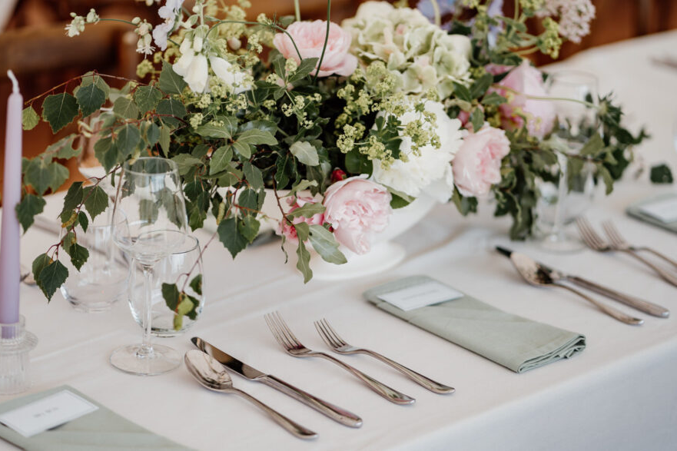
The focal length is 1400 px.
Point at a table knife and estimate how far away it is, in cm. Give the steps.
Location: (601, 289)
Opposite edges: (497, 250), (668, 314)
Size in pixels = sqrt((668 - 497)^2 + (314 - 250)^2) = 183 px
Real size ≈ 19.4 cm
Depth = focal length * real size / size in pixels = 1400 * 19.4 / 183 = 148.4 cm
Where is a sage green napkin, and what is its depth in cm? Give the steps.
Location: (486, 328)
Opposite edges: (364, 292), (582, 350)
Size in pixels = sqrt((582 - 364)^2 + (350 - 292)^2) = 226 px
Real size ≈ 22.4 cm
Depth = focal length * real size / size in pixels = 1400 * 22.4 / 226 = 138.8 cm
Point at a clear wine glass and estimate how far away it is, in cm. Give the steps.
Location: (149, 252)
Opposite edges: (144, 373), (150, 157)
Size in pixels = sqrt((150 - 144)^2 + (373 - 157)^2) = 216 px
Real size ≈ 19.3 cm
Depth = focal length * real size / size in pixels = 1400 * 19.3 / 216 = 125.1 cm
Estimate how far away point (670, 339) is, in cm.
139.9
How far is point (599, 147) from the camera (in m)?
1.618
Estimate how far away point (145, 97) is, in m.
1.318
